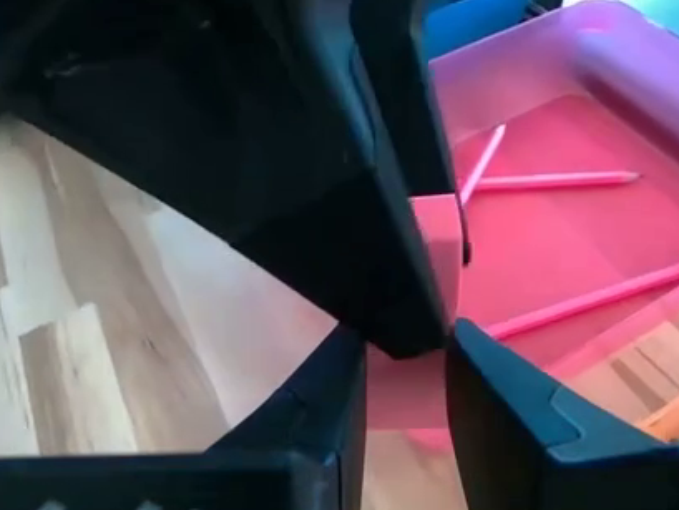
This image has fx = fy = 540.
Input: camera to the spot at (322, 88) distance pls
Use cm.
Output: 6.4cm.
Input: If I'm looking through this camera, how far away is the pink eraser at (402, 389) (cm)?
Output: 10.3cm.
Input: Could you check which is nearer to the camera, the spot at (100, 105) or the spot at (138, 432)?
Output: The spot at (100, 105).
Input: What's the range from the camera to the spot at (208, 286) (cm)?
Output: 32.1cm.
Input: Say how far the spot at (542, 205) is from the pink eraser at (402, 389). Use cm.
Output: 26.0cm.
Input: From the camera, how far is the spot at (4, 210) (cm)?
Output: 37.3cm.
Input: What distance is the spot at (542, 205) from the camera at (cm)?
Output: 32.9cm.
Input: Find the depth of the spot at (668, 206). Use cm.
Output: 32.0cm.
